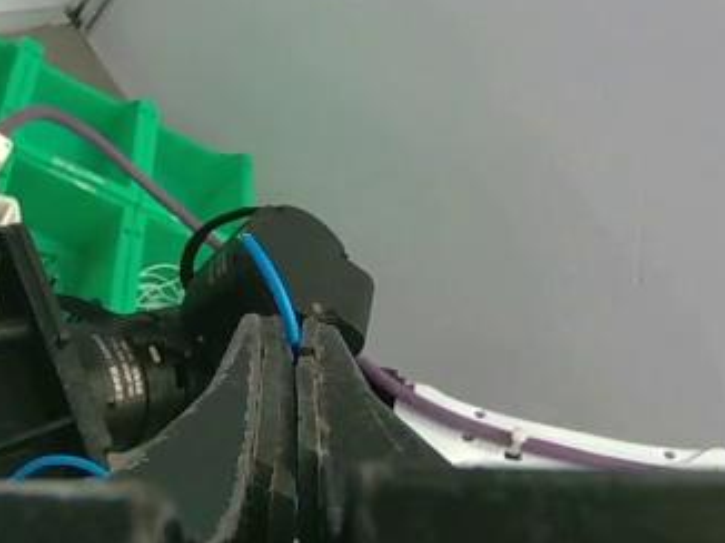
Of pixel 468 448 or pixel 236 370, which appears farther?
pixel 468 448

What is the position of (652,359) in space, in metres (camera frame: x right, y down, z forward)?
(0.258, 0.078, 0.799)

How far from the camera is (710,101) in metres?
0.712

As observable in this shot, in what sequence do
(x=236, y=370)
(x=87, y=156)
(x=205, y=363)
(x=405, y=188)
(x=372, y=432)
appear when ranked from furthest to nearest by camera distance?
(x=405, y=188) → (x=87, y=156) → (x=205, y=363) → (x=236, y=370) → (x=372, y=432)

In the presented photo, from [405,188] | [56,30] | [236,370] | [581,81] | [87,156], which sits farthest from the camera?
[56,30]

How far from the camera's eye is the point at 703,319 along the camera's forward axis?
30.17 inches

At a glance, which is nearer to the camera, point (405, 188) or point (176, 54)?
point (405, 188)

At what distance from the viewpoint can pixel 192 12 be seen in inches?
36.21

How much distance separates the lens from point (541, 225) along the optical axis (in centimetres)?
81.0

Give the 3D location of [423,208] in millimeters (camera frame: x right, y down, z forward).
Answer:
(59, -63, 860)

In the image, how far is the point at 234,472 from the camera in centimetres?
8.2

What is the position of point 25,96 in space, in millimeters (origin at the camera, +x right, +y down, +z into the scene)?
(-286, -148, 719)

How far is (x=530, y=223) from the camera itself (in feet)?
2.673

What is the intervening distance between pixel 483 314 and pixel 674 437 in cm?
20.3

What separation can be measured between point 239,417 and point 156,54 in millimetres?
924

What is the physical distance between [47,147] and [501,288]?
447mm

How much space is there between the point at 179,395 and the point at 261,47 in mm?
603

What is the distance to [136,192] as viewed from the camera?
780mm

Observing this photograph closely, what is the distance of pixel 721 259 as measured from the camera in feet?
2.442

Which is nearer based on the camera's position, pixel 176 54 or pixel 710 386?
pixel 710 386

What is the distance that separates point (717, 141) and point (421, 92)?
26.3cm

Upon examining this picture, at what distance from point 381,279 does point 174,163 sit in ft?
0.801

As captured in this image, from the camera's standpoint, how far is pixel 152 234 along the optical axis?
765 millimetres
